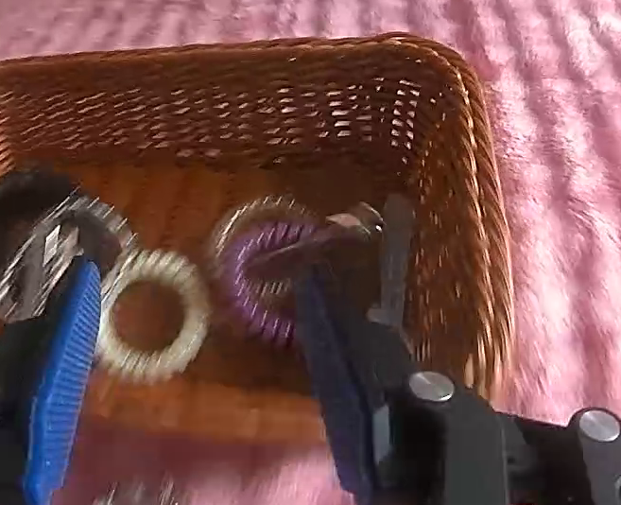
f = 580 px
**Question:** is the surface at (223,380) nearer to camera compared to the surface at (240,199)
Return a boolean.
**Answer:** True

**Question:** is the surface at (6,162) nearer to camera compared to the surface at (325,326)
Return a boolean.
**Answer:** False

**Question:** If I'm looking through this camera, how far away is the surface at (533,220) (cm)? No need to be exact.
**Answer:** 26

